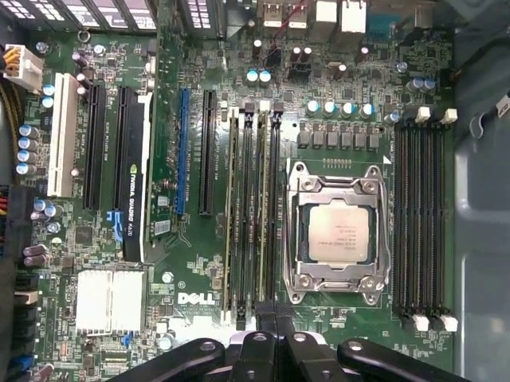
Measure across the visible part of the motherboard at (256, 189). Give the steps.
Real size ≈ 30.6 cm
Edges: (37, 192), (453, 188)
Apparent size = √((453 - 37)² + (192 - 188)²) = 416 px
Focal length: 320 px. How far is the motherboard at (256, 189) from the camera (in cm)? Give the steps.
Depth = focal length × real size / apparent size = 320 × 30.6 / 416 = 23.5 cm
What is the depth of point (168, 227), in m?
0.200
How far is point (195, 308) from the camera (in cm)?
22.7
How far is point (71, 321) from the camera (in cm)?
22.3
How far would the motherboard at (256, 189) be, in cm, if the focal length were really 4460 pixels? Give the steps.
Depth = focal length × real size / apparent size = 4460 × 30.6 / 416 = 328.1 cm
